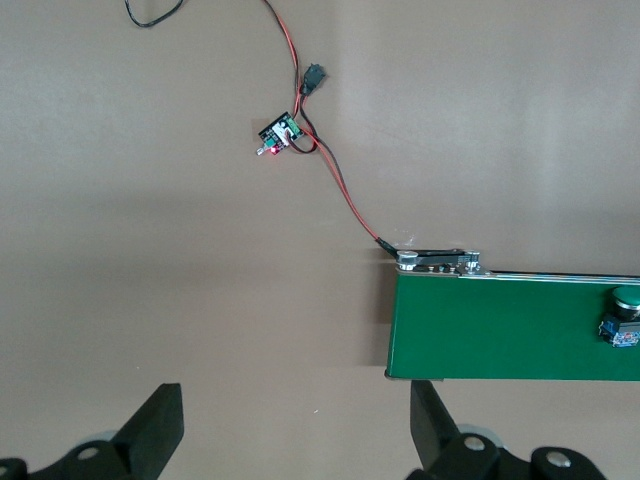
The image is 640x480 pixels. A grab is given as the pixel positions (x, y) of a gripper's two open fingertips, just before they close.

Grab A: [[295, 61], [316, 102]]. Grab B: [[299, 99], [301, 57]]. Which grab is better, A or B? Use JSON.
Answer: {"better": "A", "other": "slips"}

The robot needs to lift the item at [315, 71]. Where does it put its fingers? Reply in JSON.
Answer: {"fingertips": [[296, 68], [324, 91]]}

